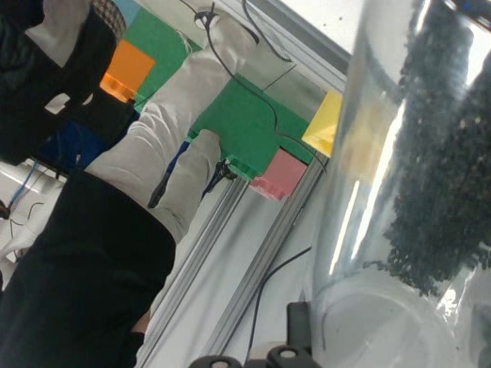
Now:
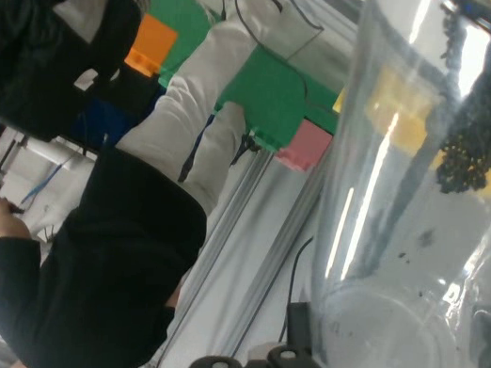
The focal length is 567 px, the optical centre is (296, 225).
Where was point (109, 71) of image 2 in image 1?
[81, 95]
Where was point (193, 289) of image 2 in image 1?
[165, 317]
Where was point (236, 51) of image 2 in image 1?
[212, 80]
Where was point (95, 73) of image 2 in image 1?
[67, 98]
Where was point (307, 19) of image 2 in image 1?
[275, 51]
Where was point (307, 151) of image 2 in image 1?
[281, 179]
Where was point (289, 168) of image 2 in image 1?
[264, 197]
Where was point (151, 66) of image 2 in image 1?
[127, 92]
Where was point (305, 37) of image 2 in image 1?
[280, 69]
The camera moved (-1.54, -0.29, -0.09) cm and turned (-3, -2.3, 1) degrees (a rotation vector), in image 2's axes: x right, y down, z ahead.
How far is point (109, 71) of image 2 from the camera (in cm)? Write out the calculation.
In image 1: (81, 95)
Lens distortion: small
With the camera's turn undone = (81, 95) rotated by (3, 2.3, -1) degrees = (102, 69)
Disparity in x = 102 - 109 = -7 px, too small to triangulate
Depth ≈ 139.2 cm
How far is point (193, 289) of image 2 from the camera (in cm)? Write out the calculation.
In image 1: (165, 317)
Lens distortion: small
With the camera's turn undone = (165, 317) rotated by (3, 2.3, -1) degrees = (191, 288)
Disparity in x = 191 - 193 = -2 px, too small to triangulate
Depth ≈ 365.2 cm
